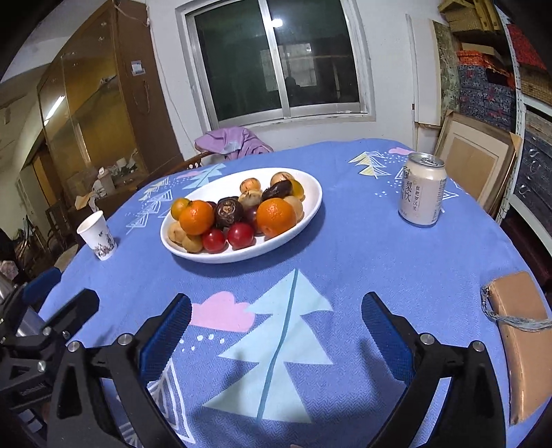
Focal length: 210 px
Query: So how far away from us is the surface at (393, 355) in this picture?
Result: Around 6.9 cm.
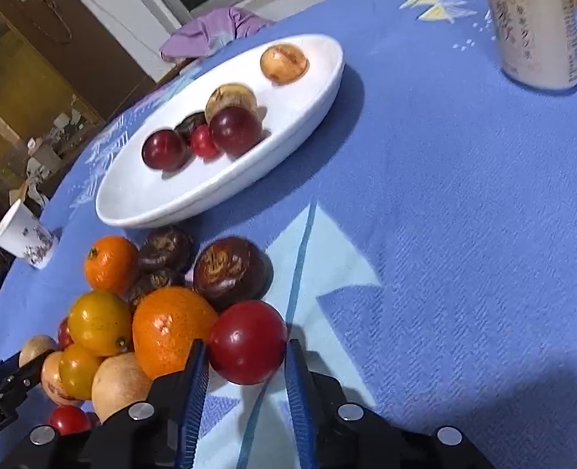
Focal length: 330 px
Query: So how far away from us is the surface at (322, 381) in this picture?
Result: Around 9.0 cm.
